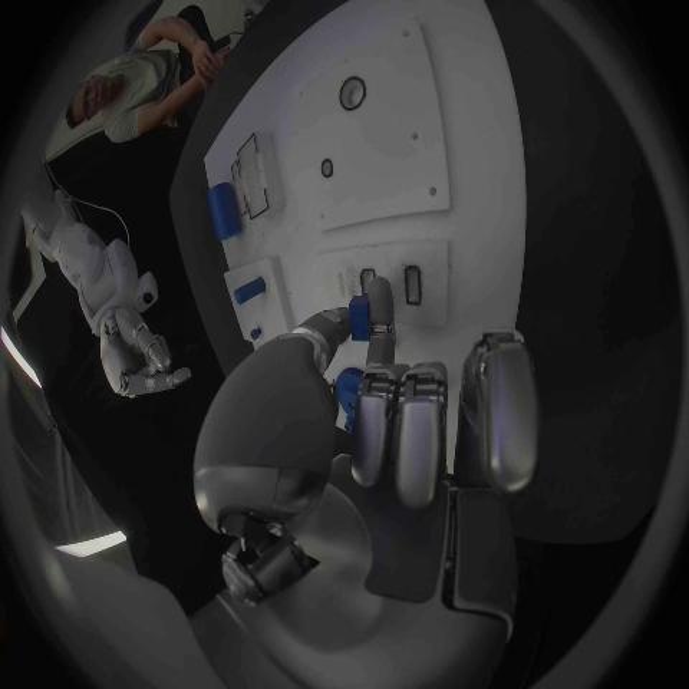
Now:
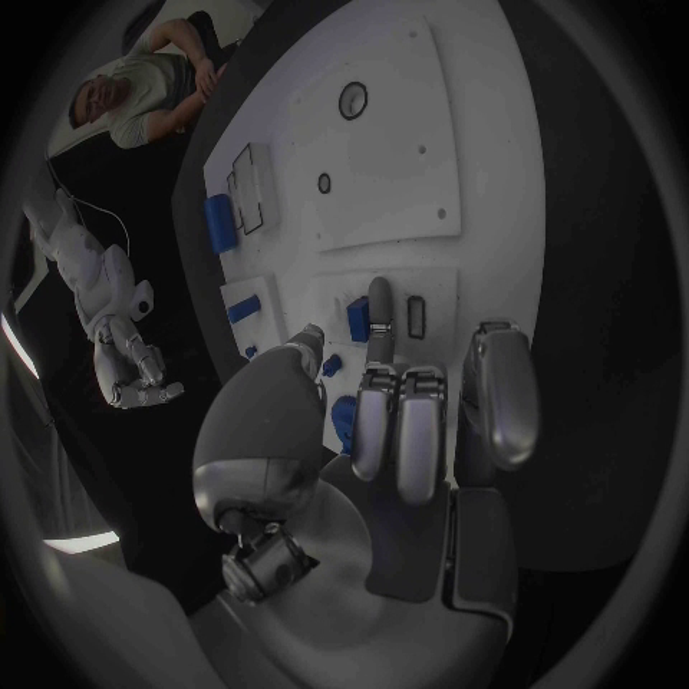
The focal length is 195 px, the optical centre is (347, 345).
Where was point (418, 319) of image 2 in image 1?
[414, 287]
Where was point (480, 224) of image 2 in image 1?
[467, 200]
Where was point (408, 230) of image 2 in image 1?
[403, 207]
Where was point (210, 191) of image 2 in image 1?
[212, 182]
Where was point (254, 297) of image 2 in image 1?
[259, 279]
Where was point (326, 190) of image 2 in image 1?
[329, 174]
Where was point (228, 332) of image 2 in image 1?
[232, 318]
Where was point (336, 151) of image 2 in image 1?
[337, 139]
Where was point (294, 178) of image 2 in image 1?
[298, 165]
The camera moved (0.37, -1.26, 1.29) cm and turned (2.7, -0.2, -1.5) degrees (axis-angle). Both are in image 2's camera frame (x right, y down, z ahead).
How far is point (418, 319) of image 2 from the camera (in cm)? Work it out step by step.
In image 1: (414, 287)
Lens distortion: too large to triangulate
Estimated depth ≈ 12.1 cm
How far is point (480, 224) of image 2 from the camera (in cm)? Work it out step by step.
In image 1: (467, 200)
Lens distortion: too large to triangulate
Estimated depth ≈ 8.6 cm
